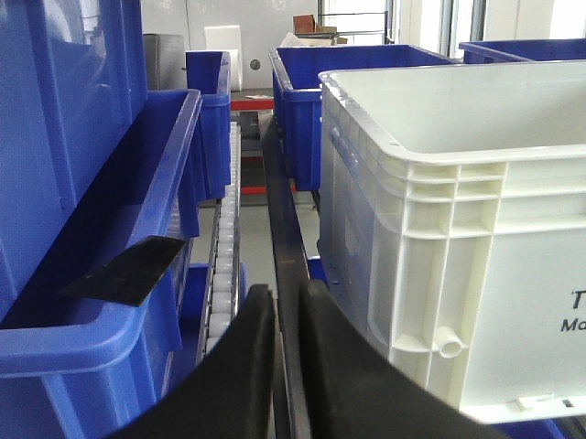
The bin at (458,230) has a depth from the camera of 0.27 m.
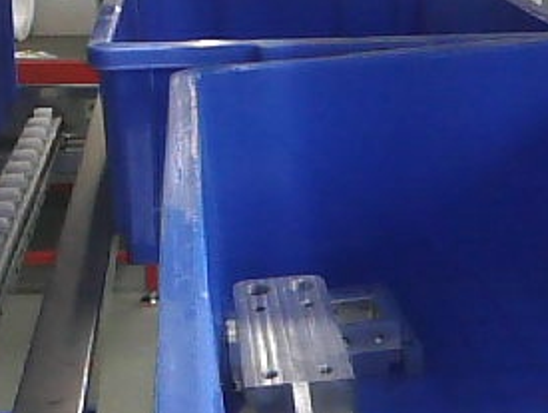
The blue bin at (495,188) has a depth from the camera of 0.65 m.
